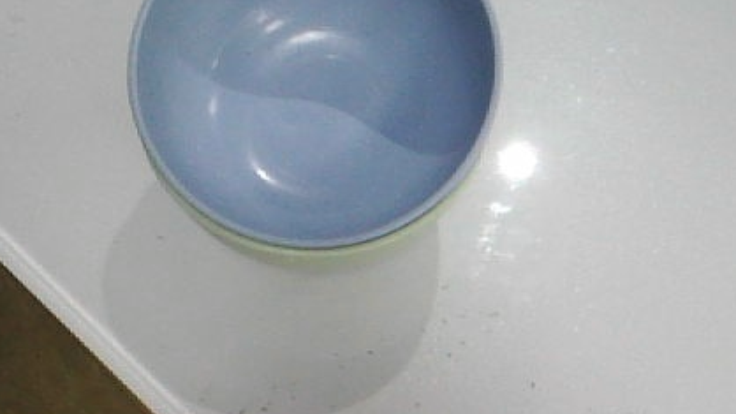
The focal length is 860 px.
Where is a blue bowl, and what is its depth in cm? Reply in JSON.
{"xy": [312, 46], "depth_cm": 37.1}
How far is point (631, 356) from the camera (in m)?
0.351
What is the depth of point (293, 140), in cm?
36.6
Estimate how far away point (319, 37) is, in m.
0.370
